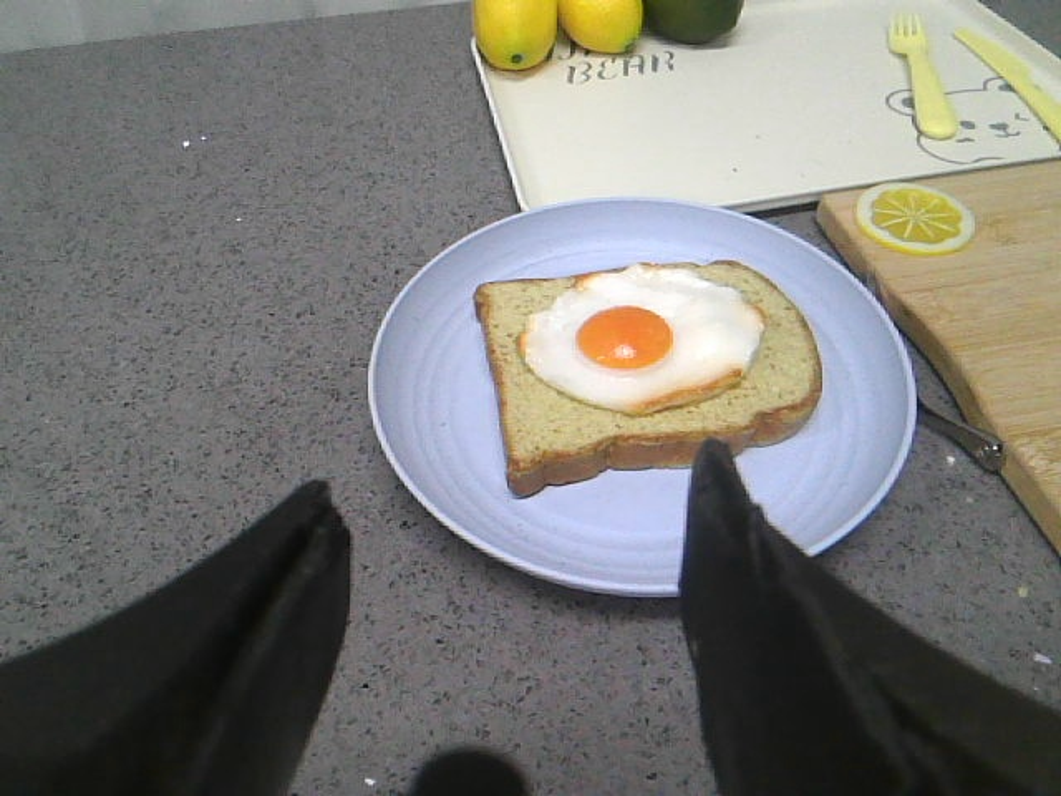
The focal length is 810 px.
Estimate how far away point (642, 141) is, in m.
0.52
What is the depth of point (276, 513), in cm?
10.2
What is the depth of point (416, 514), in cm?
33.2
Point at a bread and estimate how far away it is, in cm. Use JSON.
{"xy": [561, 440], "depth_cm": 32.4}
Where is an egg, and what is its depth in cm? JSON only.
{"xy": [647, 339], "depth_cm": 34.3}
